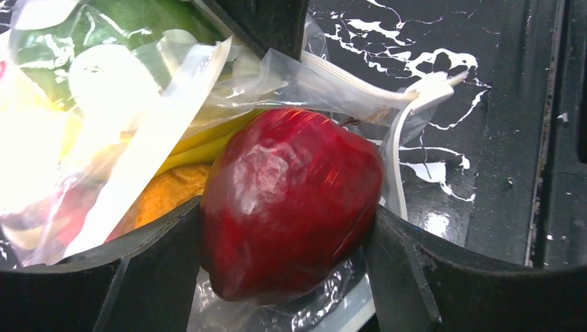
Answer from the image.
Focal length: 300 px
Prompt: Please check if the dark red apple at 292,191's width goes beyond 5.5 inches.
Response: No.

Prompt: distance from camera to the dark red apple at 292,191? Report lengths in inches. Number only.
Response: 4.1

